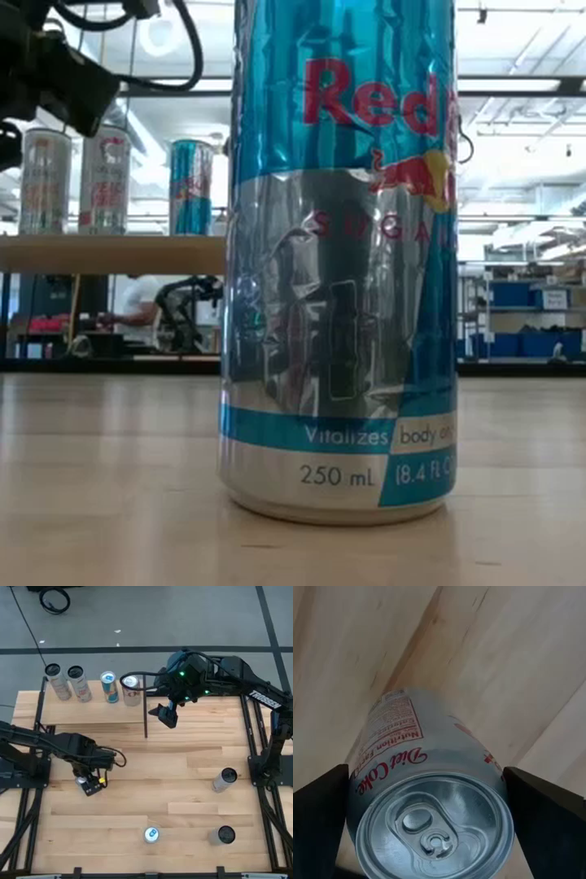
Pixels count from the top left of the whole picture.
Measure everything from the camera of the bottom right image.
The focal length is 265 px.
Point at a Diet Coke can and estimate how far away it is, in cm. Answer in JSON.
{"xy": [427, 806], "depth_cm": 8.7}
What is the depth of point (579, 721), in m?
0.230
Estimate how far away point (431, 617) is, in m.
0.188
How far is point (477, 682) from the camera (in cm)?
21.0
